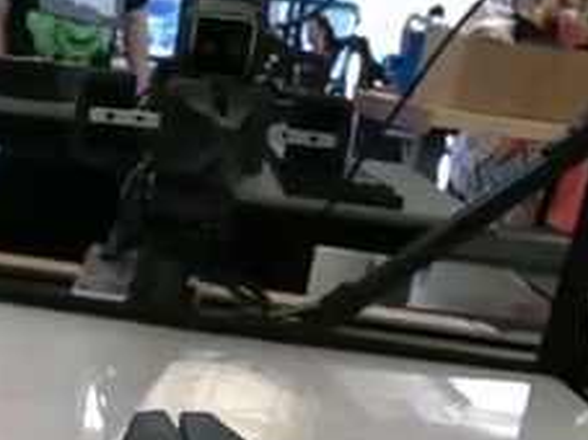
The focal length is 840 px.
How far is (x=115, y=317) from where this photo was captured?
742 mm

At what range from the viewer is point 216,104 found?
0.571m

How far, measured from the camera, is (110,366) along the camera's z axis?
62.8 centimetres

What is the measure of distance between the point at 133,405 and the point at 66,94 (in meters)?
0.727

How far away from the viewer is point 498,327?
88.7cm

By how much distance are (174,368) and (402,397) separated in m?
0.180

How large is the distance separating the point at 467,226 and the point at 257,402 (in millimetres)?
285

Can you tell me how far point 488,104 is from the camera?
2.292 m

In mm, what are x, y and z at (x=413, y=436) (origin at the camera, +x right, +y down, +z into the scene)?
(81, 153, 608)

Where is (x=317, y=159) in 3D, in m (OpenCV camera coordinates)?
(0.013, -0.042, 0.627)

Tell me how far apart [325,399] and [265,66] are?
0.820 feet

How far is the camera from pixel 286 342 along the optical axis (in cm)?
75.9

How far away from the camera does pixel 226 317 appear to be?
748 millimetres

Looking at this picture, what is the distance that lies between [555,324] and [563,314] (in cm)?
1.1

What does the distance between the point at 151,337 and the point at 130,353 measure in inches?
2.05

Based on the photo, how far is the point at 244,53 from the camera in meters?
0.607

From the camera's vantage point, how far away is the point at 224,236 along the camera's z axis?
75.9 centimetres

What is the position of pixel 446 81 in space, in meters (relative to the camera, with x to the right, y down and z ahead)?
(0.366, -0.342, 2.318)
